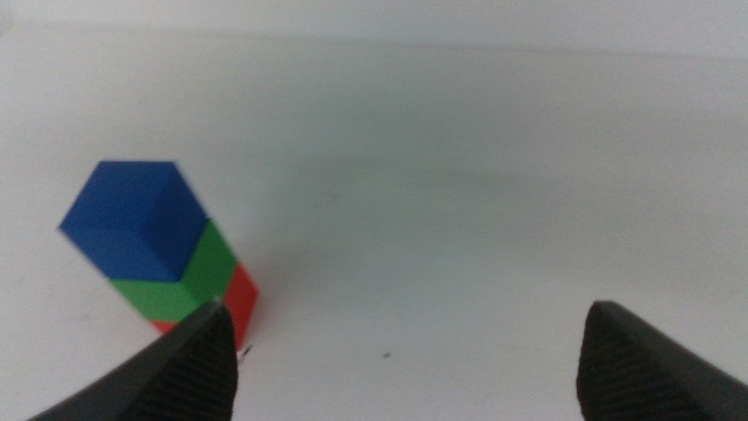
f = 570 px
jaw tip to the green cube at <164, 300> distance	27.0 cm
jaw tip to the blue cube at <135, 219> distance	22.3 cm
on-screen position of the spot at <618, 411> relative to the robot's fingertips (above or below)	below
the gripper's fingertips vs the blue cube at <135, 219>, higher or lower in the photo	lower
